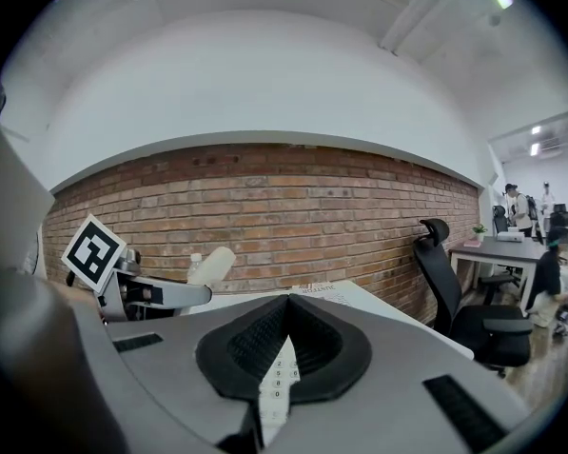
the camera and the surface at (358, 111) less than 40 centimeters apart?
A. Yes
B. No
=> B
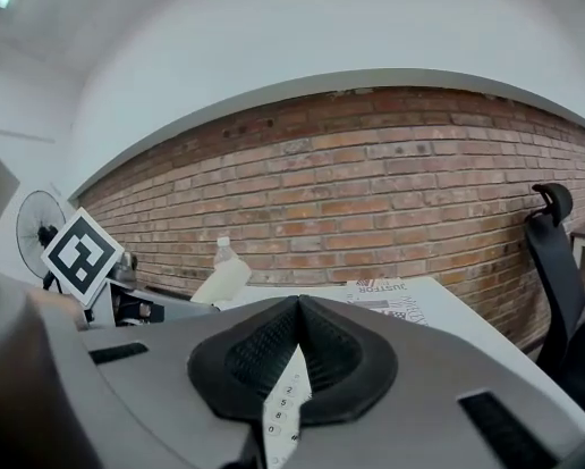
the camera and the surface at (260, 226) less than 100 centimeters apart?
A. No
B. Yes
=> B
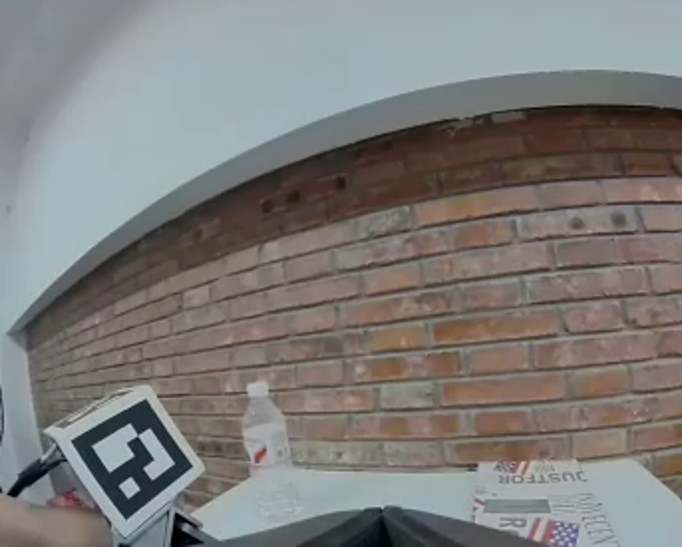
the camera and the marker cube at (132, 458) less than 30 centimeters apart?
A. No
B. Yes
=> B
